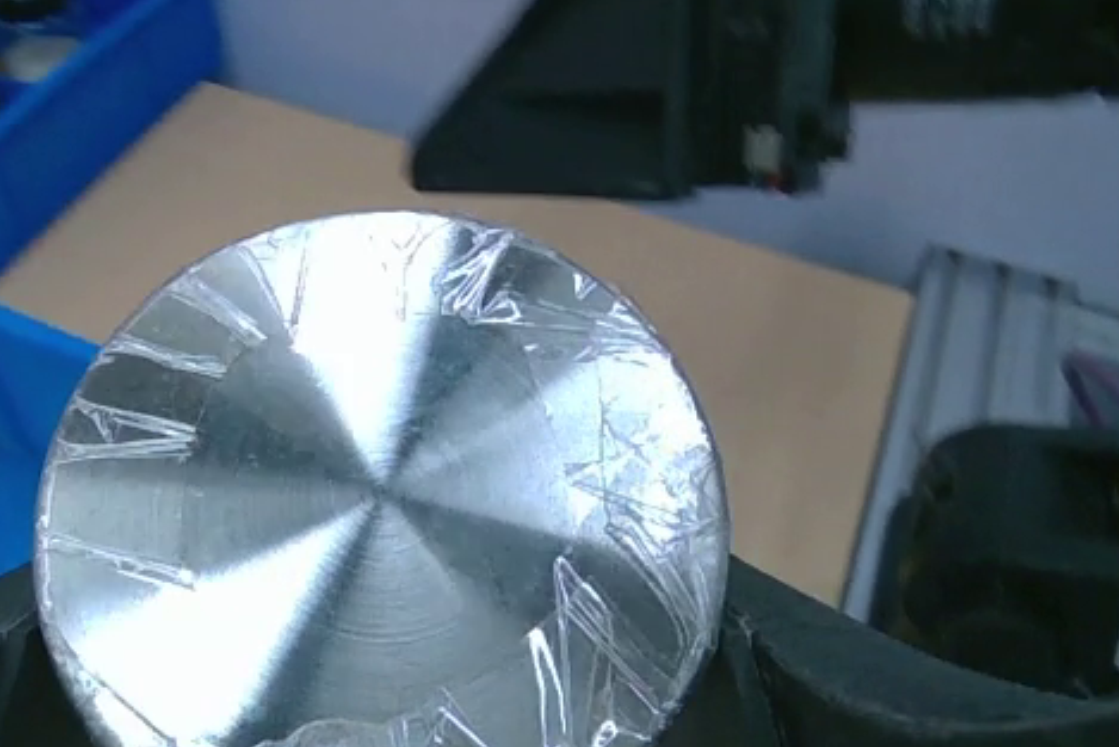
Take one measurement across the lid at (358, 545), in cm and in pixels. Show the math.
Real size ≈ 6.5 cm
Endpoints: (36, 545), (728, 545)
Size in pixels = 728 − 36 = 692 px
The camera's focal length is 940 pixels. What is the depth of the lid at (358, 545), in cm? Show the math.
Depth = focal length × real size ÷ size in pixels = 940 × 6.5 ÷ 692 = 8.8 cm
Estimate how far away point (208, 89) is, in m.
0.725
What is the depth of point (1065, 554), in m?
0.298
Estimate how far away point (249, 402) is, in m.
0.093
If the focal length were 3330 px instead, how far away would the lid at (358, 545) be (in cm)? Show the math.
Depth = focal length × real size ÷ size in pixels = 3330 × 6.5 ÷ 692 = 31.3 cm
